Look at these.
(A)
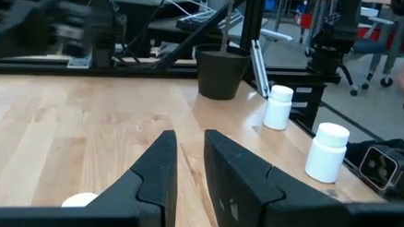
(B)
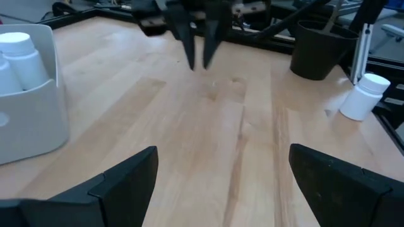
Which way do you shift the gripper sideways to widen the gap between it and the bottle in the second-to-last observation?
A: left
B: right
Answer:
A
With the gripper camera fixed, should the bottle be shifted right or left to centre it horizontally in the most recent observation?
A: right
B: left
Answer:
B
